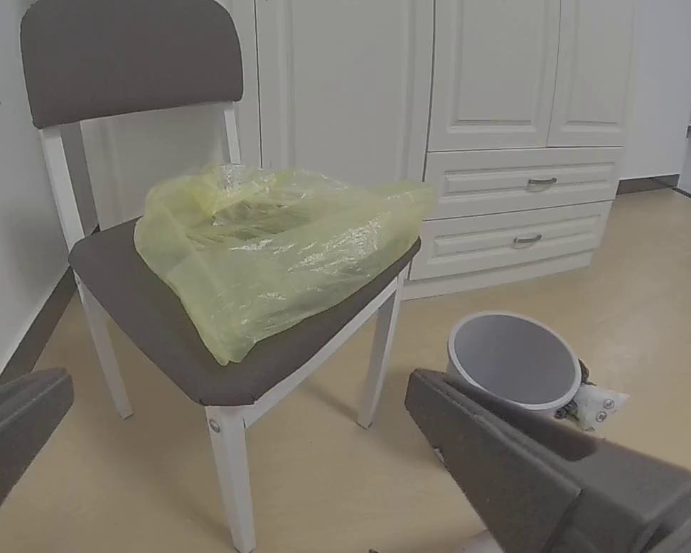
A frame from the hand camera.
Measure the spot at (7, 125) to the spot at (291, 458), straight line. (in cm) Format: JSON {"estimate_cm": 95.4}
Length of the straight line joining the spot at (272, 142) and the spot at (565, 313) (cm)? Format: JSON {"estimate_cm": 99.5}
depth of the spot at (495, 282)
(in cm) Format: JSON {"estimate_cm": 121.0}
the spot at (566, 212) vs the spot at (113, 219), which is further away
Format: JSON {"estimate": "spot at (566, 212)"}
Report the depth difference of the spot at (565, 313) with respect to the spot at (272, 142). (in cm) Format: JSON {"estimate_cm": 36.6}
